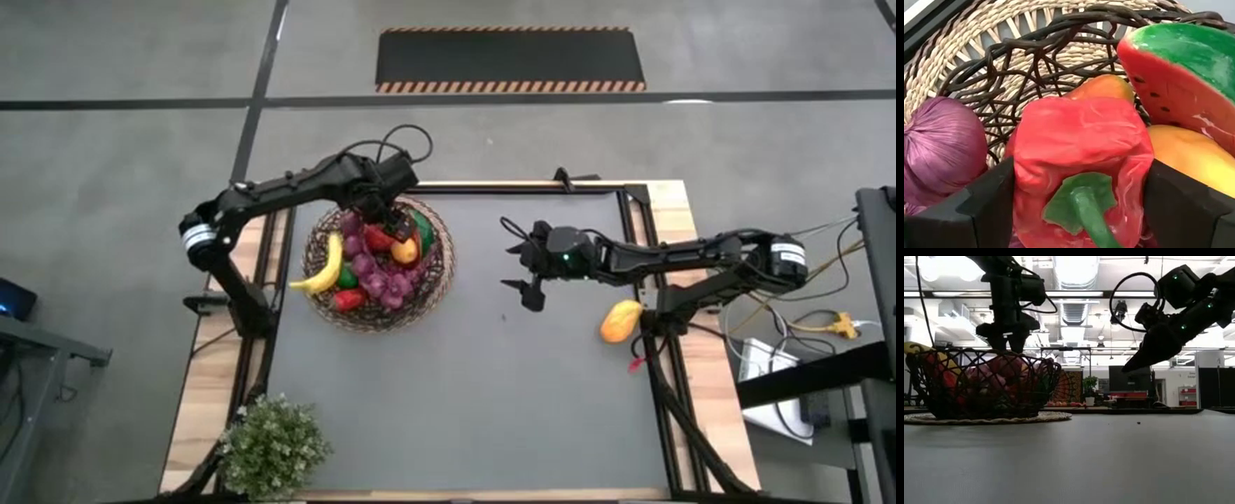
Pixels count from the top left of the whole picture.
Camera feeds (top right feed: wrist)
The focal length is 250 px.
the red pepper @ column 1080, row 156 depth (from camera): 8.6 cm.
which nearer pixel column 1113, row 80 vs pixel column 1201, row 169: Pixel column 1201, row 169.
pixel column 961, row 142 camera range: 10.2 cm.
